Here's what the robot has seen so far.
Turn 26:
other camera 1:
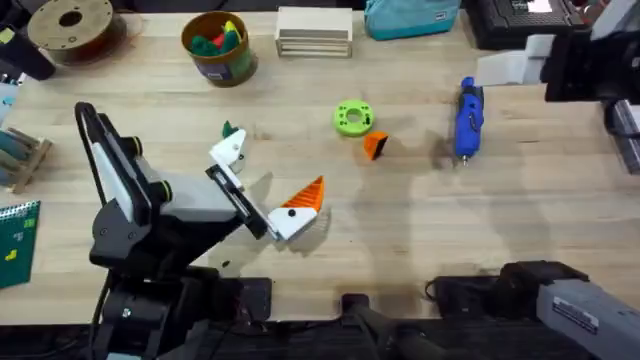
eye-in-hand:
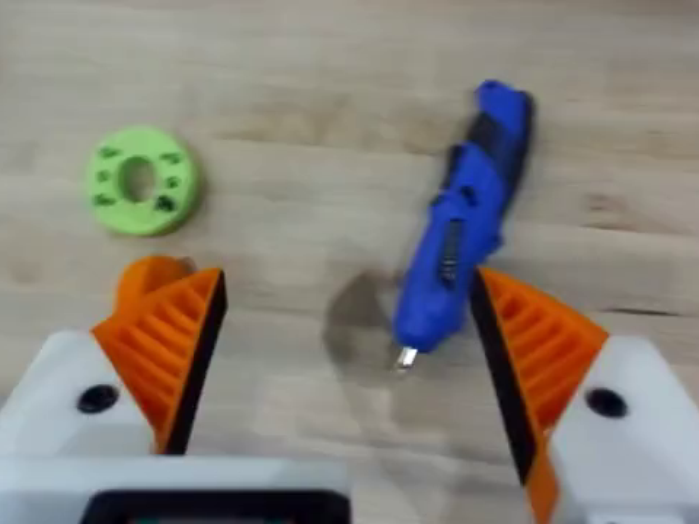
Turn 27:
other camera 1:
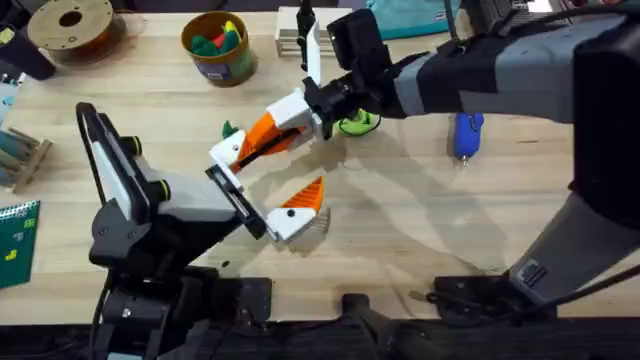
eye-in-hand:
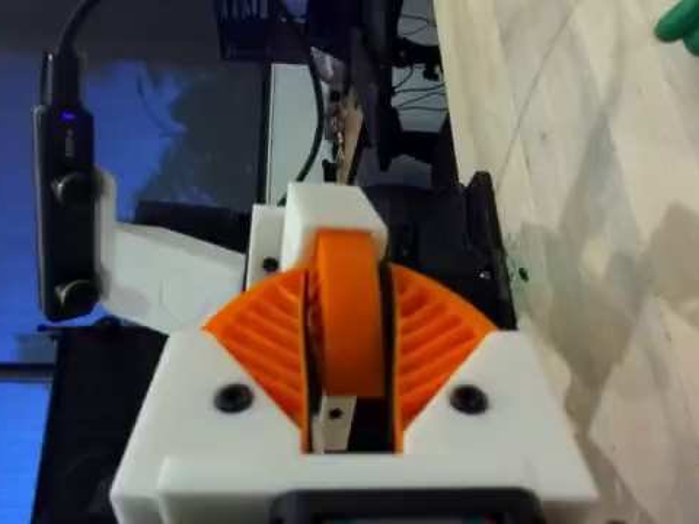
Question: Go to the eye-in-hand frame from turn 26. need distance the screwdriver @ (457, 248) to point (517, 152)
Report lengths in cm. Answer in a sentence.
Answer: I'd say 8.2 cm.

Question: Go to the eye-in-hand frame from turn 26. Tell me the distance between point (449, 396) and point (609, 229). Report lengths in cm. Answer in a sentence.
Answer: The distance is about 17.3 cm.

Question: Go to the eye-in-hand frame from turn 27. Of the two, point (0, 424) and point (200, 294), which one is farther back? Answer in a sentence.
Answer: Point (0, 424) is deeper.

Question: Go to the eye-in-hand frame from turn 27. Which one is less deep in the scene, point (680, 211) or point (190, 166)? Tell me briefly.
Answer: Point (680, 211), it seems.

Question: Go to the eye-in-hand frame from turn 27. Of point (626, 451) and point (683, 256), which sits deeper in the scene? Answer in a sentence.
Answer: I'd go with point (626, 451).

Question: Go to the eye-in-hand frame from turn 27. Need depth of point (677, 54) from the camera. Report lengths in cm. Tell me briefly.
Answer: 25.0 cm from the camera.

